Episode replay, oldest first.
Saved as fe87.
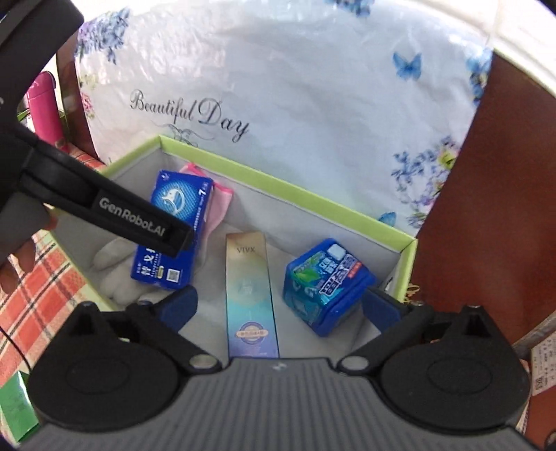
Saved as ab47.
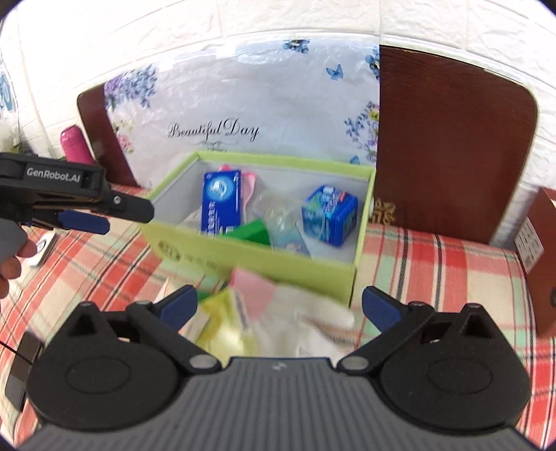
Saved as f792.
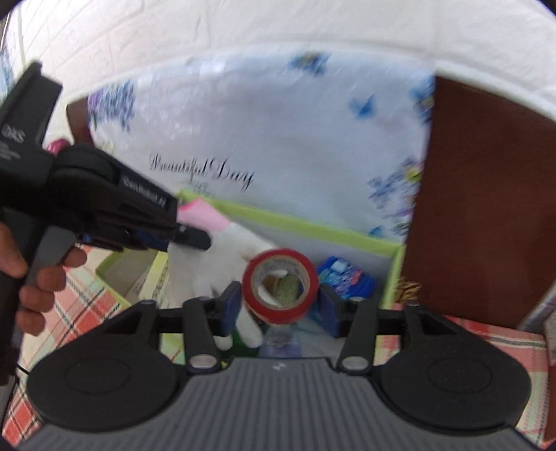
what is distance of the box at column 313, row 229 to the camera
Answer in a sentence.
The box at column 313, row 229 has a depth from the camera of 25.1cm.

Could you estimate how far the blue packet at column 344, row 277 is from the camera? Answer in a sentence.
From the viewpoint of this photo, the blue packet at column 344, row 277 is 23.5cm away.

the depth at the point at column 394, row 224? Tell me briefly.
The point at column 394, row 224 sits 21.4cm from the camera.

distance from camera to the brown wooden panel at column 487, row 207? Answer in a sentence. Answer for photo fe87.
The brown wooden panel at column 487, row 207 is at a depth of 13.9cm.

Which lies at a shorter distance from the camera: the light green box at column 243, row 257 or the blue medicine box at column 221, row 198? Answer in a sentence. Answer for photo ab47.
Between the blue medicine box at column 221, row 198 and the light green box at column 243, row 257, the nearer to the camera turns out to be the light green box.

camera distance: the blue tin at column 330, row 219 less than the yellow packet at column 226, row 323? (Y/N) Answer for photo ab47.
N

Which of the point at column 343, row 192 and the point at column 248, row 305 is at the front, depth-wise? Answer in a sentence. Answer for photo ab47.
The point at column 343, row 192 and the point at column 248, row 305 differ in depth, and the closer of them is the point at column 248, row 305.

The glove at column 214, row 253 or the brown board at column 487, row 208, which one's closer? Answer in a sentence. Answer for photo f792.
Measured from the camera, the closer of the brown board at column 487, row 208 and the glove at column 214, row 253 is the brown board.

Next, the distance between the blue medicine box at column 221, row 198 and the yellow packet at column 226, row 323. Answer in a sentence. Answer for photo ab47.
distance from the blue medicine box at column 221, row 198 to the yellow packet at column 226, row 323 is roughly 18.8cm

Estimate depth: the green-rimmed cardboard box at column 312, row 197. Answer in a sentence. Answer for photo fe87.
The green-rimmed cardboard box at column 312, row 197 appears at a camera distance of 20.1cm.

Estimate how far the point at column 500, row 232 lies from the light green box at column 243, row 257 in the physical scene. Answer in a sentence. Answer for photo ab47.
The 3D distance between the light green box at column 243, row 257 and the point at column 500, row 232 comes to 36.3cm.

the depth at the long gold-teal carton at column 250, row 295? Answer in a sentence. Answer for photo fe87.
The camera depth at the long gold-teal carton at column 250, row 295 is 20.4cm.

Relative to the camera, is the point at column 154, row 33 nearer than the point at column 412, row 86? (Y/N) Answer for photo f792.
N

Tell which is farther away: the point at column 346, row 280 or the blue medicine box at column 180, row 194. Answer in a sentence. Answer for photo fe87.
Of the point at column 346, row 280 and the blue medicine box at column 180, row 194, the camera is farther from the blue medicine box at column 180, row 194.

